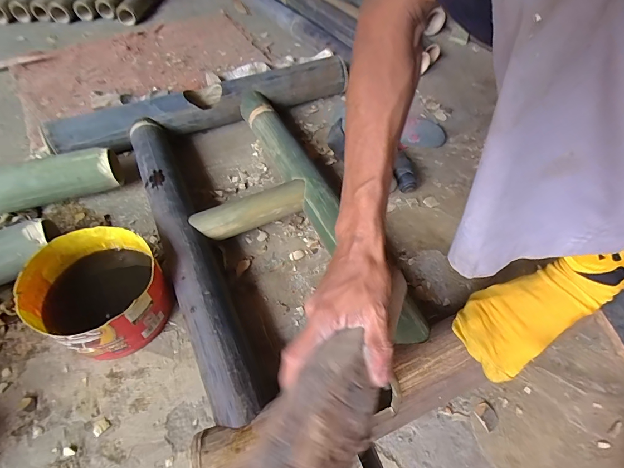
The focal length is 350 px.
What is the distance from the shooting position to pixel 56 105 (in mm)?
787

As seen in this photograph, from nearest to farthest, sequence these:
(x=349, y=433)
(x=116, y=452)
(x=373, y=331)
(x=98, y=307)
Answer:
1. (x=349, y=433)
2. (x=373, y=331)
3. (x=116, y=452)
4. (x=98, y=307)

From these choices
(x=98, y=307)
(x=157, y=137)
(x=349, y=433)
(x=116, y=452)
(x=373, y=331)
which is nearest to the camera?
(x=349, y=433)

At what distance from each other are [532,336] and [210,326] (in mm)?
365

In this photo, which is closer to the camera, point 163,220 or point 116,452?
point 116,452

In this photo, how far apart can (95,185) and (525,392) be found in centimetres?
71.6

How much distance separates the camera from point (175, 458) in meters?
0.397

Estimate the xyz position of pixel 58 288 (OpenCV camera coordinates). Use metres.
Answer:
(-0.350, 0.075, 0.483)

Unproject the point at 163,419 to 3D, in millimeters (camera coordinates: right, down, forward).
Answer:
(-179, 223, 422)

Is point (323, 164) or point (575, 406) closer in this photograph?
point (575, 406)

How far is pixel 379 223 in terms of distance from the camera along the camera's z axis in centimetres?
30.9

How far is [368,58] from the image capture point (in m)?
0.308

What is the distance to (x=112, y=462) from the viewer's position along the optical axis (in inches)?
15.48

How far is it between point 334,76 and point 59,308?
2.145ft

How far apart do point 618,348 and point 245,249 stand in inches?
21.66

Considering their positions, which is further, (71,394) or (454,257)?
(71,394)

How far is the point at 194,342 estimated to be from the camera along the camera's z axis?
424 millimetres

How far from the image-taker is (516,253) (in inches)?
12.08

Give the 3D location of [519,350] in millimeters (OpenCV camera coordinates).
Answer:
(227, 128, 383)

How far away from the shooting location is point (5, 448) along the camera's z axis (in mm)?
396

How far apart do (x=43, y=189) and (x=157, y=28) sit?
27.20 inches

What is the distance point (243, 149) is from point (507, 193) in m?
0.560

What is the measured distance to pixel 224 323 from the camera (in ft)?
1.407
